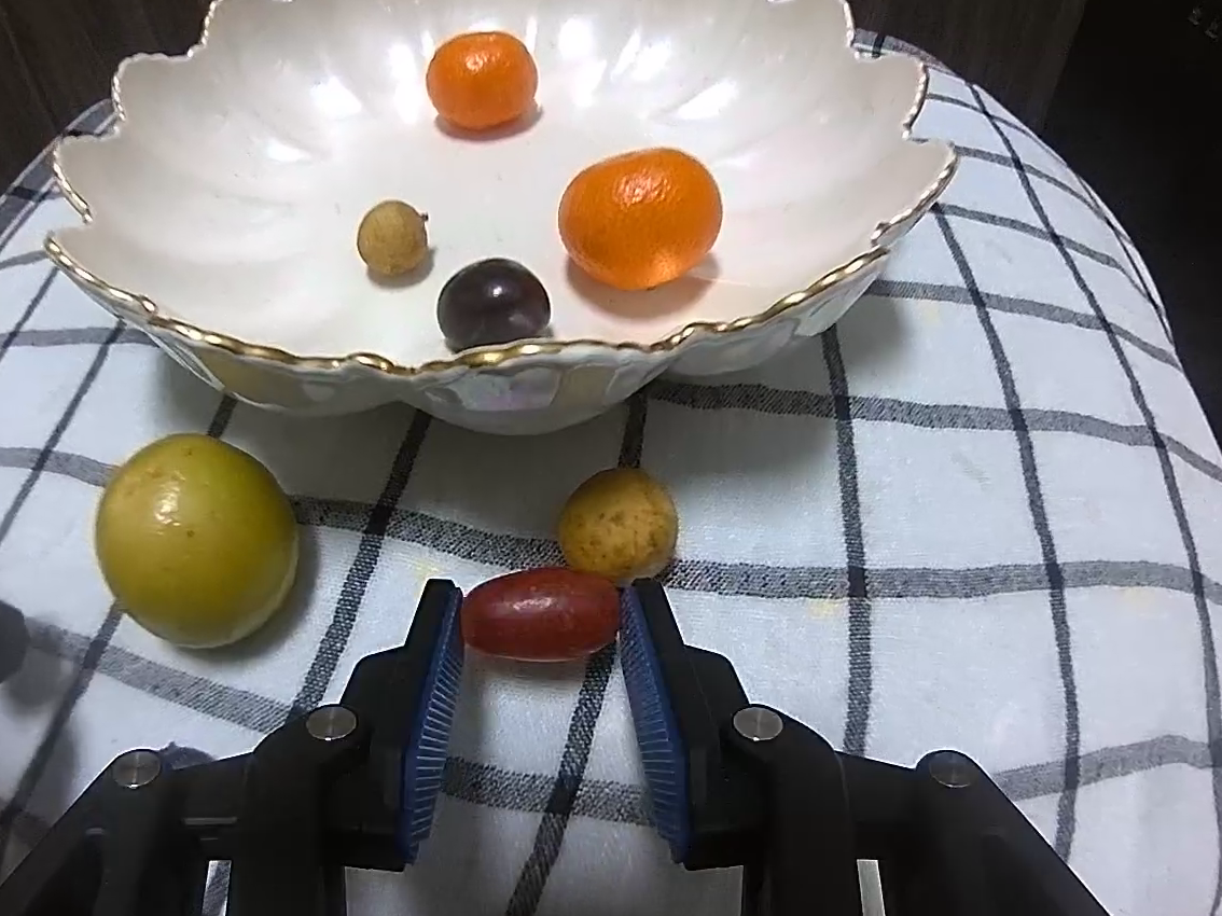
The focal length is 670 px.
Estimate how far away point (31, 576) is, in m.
0.15
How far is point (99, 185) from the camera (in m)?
0.17
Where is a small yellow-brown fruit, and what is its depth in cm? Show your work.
Pixel: (619, 521)
Endpoints: (564, 506), (675, 539)
Apparent size = √((675 − 564)² + (539 − 506)²) = 116 px
Real size ≈ 2.5 cm
Distance = focal length × real size / apparent size = 670 × 2.5 / 116 = 14.4 cm
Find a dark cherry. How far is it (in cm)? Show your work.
Pixel: (493, 302)
Endpoints: (437, 313), (545, 291)
Apparent size = √((545 − 437)² + (313 − 291)²) = 110 px
Real size ≈ 2.9 cm
Distance = focal length × real size / apparent size = 670 × 2.9 / 110 = 17.7 cm
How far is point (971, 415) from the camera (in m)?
0.17
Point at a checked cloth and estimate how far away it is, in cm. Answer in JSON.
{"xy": [966, 521], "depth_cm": 14.9}
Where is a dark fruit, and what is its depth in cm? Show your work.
Pixel: (546, 612)
Endpoints: (540, 569), (540, 661)
Apparent size = 661 − 569 = 92 px
Real size ≈ 1.9 cm
Distance = focal length × real size / apparent size = 670 × 1.9 / 92 = 13.8 cm
